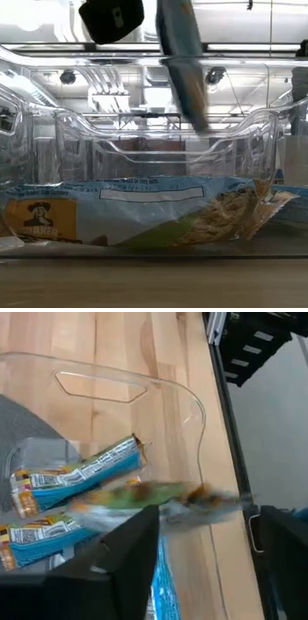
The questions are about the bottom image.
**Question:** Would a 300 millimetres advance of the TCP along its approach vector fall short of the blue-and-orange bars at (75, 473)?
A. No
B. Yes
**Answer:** A

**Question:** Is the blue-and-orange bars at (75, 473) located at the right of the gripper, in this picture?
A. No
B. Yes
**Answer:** A

